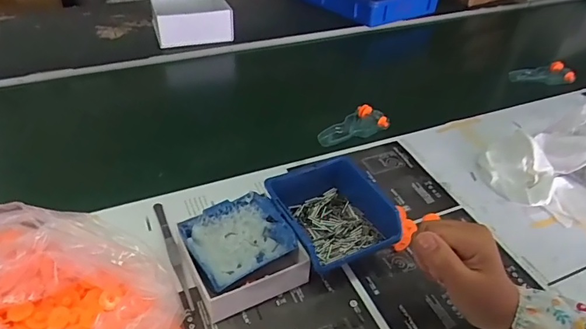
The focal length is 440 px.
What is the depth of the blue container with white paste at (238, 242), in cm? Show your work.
Edge pixels: (195, 261), (279, 211)
Physical span: about 10.3 cm
Apparent span = sqrt((279 - 195)^2 + (261 - 211)^2) = 98 px
Distance = focal length * physical span / apparent span = 440 * 10.3 / 98 = 46.2 cm
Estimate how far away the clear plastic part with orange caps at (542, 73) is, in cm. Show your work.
Edge pixels: (508, 78), (574, 71)
Physical span: about 12.3 cm
Apparent span = sqrt((574 - 508)^2 + (78 - 71)^2) = 66 px
Distance = focal length * physical span / apparent span = 440 * 12.3 / 66 = 82.0 cm
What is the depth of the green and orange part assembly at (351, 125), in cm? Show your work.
Edge pixels: (318, 142), (383, 113)
Physical span: about 10.9 cm
Apparent span = sqrt((383 - 318)^2 + (142 - 113)^2) = 71 px
Distance = focal length * physical span / apparent span = 440 * 10.9 / 71 = 67.5 cm
